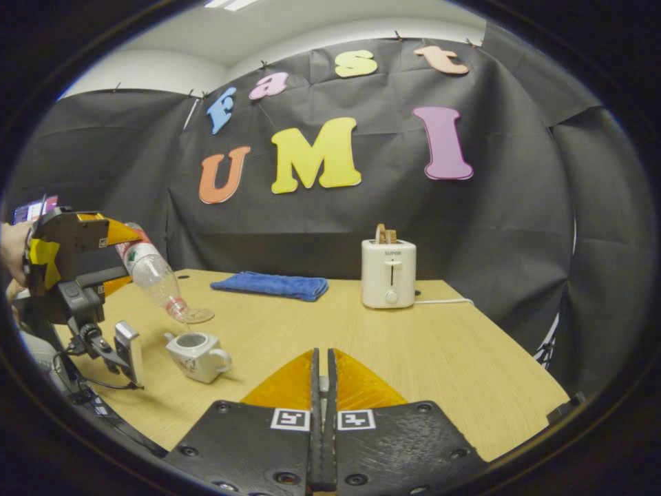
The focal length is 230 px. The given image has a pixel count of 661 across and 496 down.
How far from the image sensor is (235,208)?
875mm

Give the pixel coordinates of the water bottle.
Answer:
(153, 275)

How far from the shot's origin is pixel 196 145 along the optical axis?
0.983 meters

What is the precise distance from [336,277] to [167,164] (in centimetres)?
123.7

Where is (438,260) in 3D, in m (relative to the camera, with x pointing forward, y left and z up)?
(0.657, -0.355, -0.043)

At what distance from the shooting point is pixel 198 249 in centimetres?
95.0

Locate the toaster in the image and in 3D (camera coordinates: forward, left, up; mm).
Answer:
[388, 273], at (468, -128, -64)

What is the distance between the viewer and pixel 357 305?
1.713 feet

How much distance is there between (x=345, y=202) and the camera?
2.338ft

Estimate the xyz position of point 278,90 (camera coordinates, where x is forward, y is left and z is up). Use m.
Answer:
(0.791, 0.249, 0.881)

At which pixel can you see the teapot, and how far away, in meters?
(197, 353), 0.191 meters

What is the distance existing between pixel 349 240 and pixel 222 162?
2.503 ft

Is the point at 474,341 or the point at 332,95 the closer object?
the point at 474,341

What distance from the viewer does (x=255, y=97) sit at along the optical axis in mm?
839

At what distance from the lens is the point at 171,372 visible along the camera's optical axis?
0.198m

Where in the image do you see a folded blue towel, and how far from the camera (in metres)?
(270, 284), 0.632 metres

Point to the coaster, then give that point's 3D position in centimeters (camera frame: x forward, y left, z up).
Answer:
(197, 315), at (40.8, 29.8, -17.2)

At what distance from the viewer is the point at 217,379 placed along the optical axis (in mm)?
211

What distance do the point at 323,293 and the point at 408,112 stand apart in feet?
2.433

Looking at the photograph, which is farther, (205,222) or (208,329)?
(205,222)

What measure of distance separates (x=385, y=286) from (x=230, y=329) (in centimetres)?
34.5

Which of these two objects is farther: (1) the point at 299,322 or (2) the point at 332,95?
(2) the point at 332,95
